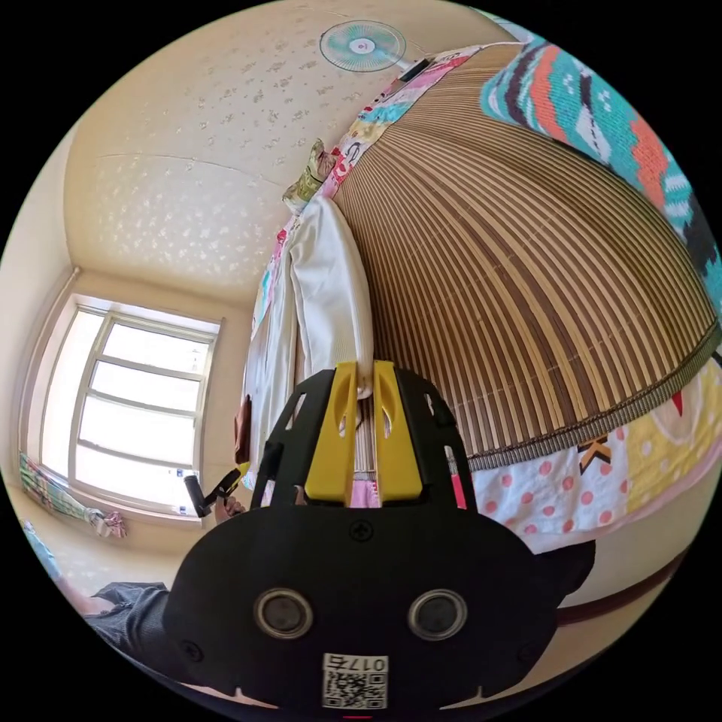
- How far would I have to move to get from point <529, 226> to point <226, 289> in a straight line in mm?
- 2307 millimeters
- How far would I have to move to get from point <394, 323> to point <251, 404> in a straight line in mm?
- 1016 millimeters
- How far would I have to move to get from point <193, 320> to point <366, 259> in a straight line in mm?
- 2144 millimeters
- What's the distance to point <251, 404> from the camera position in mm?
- 1011 millimeters
